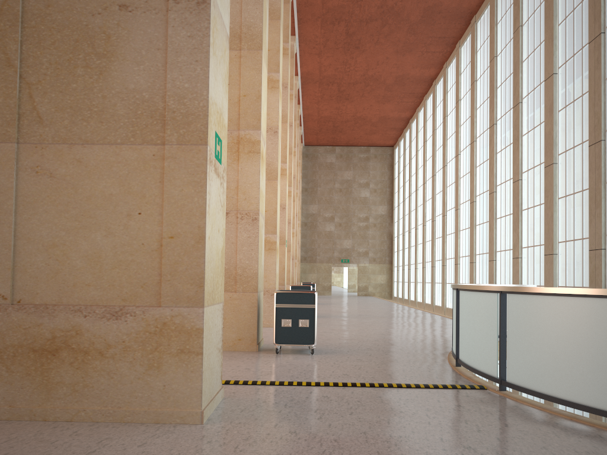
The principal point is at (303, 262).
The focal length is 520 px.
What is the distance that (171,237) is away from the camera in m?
6.65

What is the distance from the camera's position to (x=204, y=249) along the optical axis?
664 centimetres

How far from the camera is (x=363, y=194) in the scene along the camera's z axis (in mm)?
60762

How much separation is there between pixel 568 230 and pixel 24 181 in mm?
18259

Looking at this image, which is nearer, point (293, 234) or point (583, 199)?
point (583, 199)

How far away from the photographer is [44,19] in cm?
680

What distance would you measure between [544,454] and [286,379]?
4890 millimetres

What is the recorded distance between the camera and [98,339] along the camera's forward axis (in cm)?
663

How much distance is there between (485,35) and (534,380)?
26.3 m

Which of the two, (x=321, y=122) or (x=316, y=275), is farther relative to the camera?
(x=316, y=275)

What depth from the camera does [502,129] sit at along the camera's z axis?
2607cm

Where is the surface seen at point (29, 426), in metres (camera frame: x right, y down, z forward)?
(-3.30, 1.99, 6.32)

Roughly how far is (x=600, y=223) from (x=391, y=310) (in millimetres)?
16810

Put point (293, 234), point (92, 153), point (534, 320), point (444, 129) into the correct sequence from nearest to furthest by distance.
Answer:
point (92, 153)
point (534, 320)
point (444, 129)
point (293, 234)

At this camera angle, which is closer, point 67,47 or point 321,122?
point 67,47

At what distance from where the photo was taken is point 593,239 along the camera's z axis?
17264mm

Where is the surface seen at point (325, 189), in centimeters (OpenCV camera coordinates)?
(258, -842, 6083)

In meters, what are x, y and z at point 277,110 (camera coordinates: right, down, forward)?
(-0.98, -5.78, 20.02)

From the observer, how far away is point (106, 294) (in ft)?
21.9

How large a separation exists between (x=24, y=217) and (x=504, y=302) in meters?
7.33

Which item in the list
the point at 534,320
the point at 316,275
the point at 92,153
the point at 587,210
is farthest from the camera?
the point at 316,275

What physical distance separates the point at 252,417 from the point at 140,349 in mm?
1706

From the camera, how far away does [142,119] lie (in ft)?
22.1
